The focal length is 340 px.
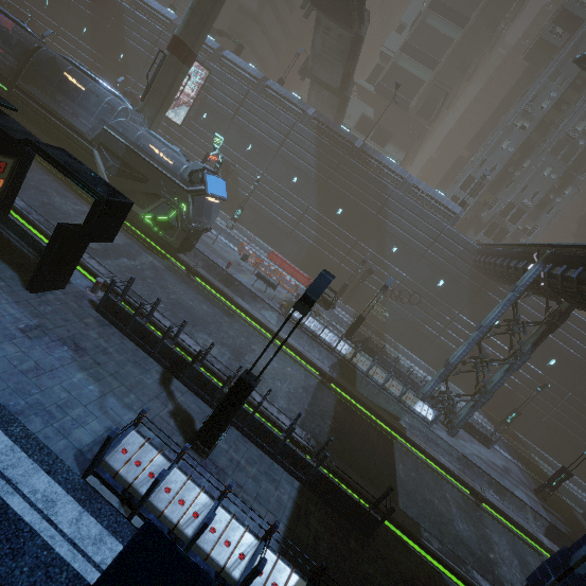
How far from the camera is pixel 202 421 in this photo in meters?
9.98

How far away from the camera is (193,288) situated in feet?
63.6

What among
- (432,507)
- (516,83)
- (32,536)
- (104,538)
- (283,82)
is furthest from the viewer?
(516,83)

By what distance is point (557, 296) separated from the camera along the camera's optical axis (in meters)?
18.5

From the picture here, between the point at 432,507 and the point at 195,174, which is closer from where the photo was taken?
the point at 432,507

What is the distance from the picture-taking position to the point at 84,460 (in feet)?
23.5

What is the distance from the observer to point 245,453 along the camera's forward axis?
994 cm

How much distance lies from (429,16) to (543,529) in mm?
55912

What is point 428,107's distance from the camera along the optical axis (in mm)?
48021

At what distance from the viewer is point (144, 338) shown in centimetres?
1086

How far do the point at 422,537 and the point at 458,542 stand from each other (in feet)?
12.6

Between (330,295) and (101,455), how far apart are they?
60.5 ft

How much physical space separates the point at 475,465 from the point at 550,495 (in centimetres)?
605

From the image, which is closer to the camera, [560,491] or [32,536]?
[32,536]

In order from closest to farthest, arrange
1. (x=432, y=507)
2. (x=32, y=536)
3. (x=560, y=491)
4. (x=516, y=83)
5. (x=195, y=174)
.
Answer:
(x=32, y=536) < (x=432, y=507) < (x=195, y=174) < (x=560, y=491) < (x=516, y=83)

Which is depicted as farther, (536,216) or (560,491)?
(536,216)

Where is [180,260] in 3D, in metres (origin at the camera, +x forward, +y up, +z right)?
(20.41, 2.02, -6.74)

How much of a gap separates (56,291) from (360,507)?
11.2 metres

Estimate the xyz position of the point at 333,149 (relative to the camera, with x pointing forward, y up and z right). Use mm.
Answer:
(32908, 14208, 3986)

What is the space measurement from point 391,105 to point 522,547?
50.9m

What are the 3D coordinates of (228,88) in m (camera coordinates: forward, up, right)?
(34.49, 21.30, -6.71)

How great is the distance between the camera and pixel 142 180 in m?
19.1

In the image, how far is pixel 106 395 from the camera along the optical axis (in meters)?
8.74
